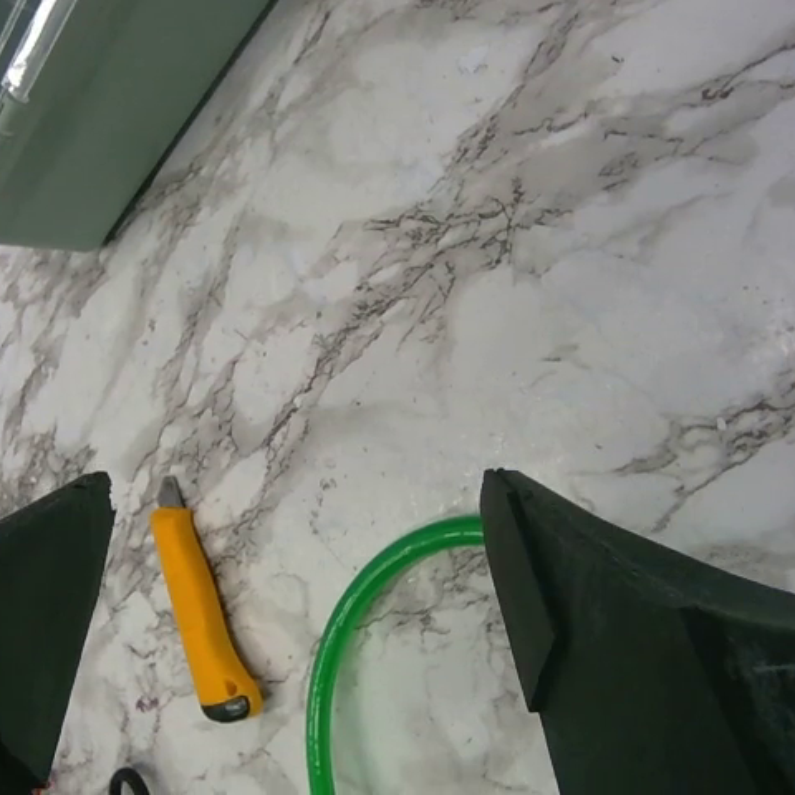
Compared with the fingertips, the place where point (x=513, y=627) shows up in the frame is lower.
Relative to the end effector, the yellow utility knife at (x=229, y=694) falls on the left.
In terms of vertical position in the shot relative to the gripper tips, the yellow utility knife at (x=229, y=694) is further down.
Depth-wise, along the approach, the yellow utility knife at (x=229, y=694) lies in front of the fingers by 2 cm.
